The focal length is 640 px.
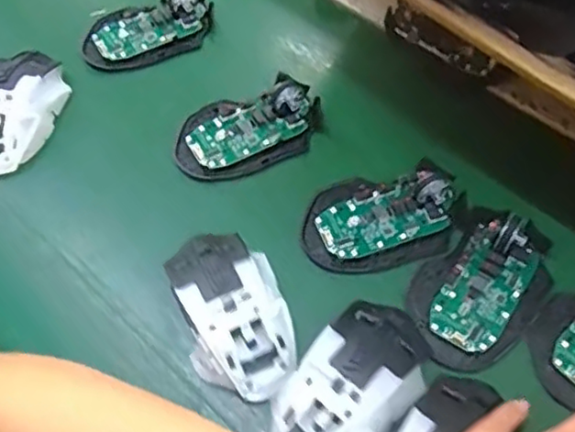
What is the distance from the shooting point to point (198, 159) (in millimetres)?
479

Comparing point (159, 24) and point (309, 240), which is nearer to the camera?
point (309, 240)

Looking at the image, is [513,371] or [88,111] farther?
[88,111]

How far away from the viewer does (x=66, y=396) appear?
1.011 ft

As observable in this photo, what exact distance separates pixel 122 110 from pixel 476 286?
0.306 meters

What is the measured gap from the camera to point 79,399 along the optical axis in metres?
0.309

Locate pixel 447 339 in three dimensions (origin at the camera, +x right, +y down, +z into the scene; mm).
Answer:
(101, 78, 400)

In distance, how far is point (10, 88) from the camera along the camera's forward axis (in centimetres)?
49.3

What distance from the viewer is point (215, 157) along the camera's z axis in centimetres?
48.1

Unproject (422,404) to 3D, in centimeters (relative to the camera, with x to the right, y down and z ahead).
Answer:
(8.0, 11.2, 37.4)

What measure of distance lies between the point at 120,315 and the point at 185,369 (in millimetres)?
60

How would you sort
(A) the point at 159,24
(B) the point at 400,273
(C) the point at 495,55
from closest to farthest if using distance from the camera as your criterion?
(C) the point at 495,55 → (B) the point at 400,273 → (A) the point at 159,24

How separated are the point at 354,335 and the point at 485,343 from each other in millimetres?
85

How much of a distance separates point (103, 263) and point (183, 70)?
0.609ft

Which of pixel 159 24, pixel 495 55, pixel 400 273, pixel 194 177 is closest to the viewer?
pixel 495 55

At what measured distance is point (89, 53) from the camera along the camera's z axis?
1.806 ft

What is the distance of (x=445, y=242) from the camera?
1.447 feet

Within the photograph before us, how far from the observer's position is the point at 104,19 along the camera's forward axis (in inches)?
22.30

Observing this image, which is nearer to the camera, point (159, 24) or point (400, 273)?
point (400, 273)

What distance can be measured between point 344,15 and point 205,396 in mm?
408

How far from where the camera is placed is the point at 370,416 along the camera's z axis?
1.174ft

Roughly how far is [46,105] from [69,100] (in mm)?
28

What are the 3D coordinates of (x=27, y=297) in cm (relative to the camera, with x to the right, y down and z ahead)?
(-17.9, 5.6, 43.8)
